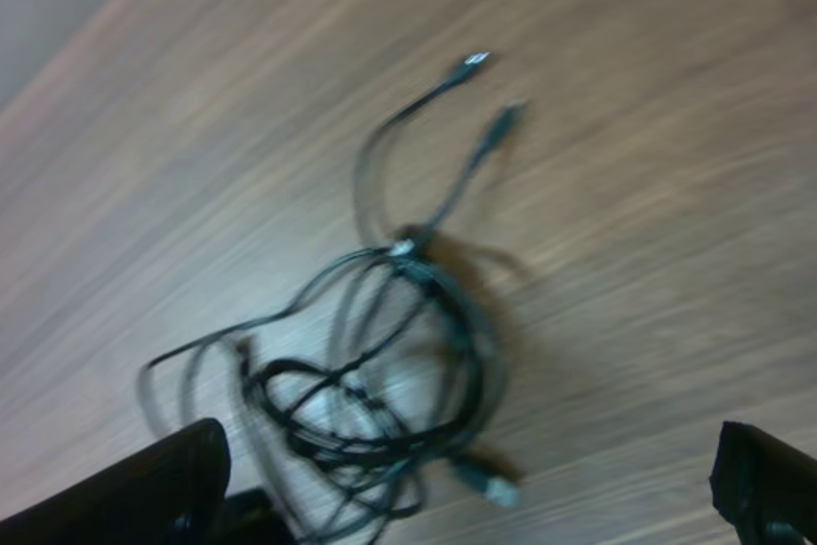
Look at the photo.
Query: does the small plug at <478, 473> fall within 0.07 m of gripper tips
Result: no
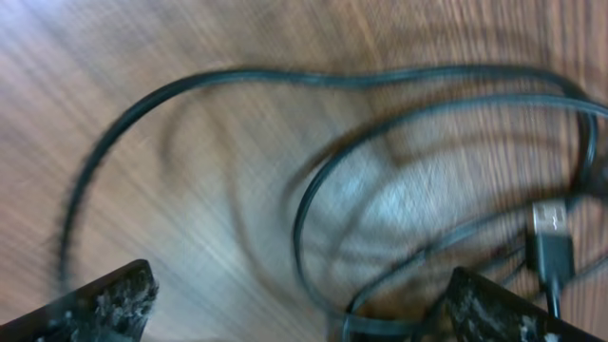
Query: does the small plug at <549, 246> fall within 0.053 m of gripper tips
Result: no
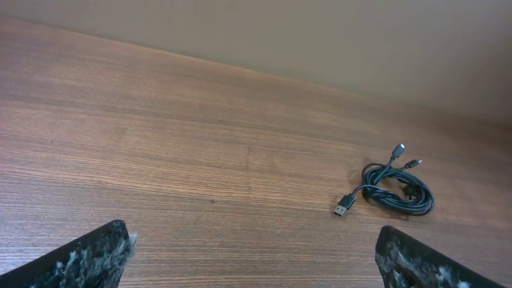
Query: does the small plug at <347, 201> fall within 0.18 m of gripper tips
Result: no
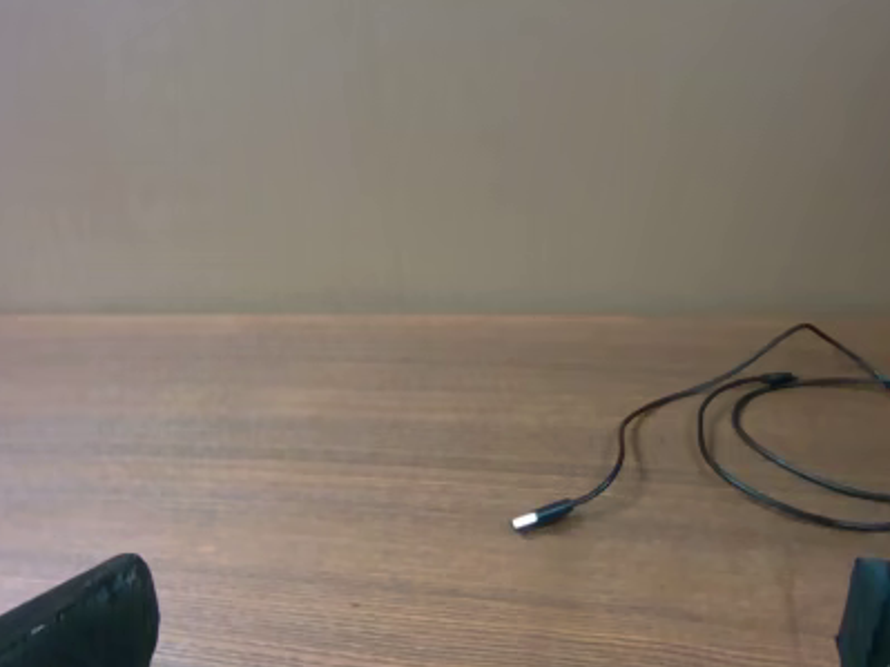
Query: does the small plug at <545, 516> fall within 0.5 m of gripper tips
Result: yes
